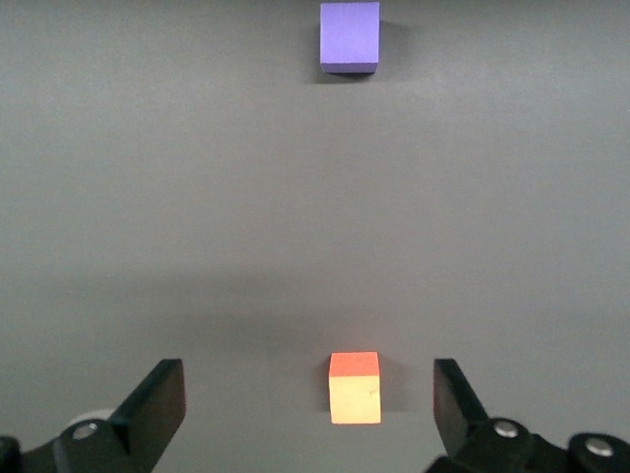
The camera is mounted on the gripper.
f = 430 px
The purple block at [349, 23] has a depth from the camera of 44.9cm.
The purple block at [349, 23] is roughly 6.2cm across.
